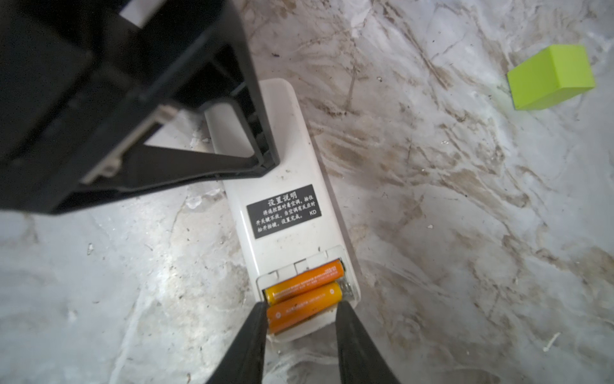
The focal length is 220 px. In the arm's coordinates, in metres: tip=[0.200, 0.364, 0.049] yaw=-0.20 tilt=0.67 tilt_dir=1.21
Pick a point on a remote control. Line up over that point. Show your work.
Remote control: at (285, 186)
Going straight down, the gripper lands at: (296, 304)
Error right in the picture ≈ -0.006 m
Error up in the picture ≈ 0.056 m
Picture right, in the arm's axes = (cos(yaw), sin(yaw)) = (cos(-0.20), sin(-0.20)) = (0.980, -0.199)
Picture up, in the arm's axes = (-sin(yaw), cos(yaw)) = (0.199, 0.980)
Move = error right * picture right + error up * picture up = -0.006 * (0.980, -0.199) + 0.056 * (0.199, 0.980) = (0.005, 0.056) m
New position = tip + move = (0.200, 0.364) + (0.005, 0.056) = (0.205, 0.420) m
Length of the move = sqrt(0.005^2 + 0.056^2) = 0.056 m
Lined up before the move (within 0.02 m)? 0.056 >= 0.02, so no
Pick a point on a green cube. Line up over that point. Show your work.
Green cube: at (552, 76)
Going straight down, the gripper lands at: (296, 304)
Error right in the picture ≈ 0.174 m
Error up in the picture ≈ 0.130 m
Picture right, in the arm's axes = (cos(yaw), sin(yaw)) = (cos(-0.20), sin(-0.20)) = (0.980, -0.199)
Picture up, in the arm's axes = (-sin(yaw), cos(yaw)) = (0.199, 0.980)
Move = error right * picture right + error up * picture up = 0.174 * (0.980, -0.199) + 0.130 * (0.199, 0.980) = (0.196, 0.093) m
New position = tip + move = (0.200, 0.364) + (0.196, 0.093) = (0.396, 0.457) m
Length of the move = sqrt(0.196^2 + 0.093^2) = 0.217 m
Lined up before the move (within 0.02 m)? 0.217 >= 0.02, so no
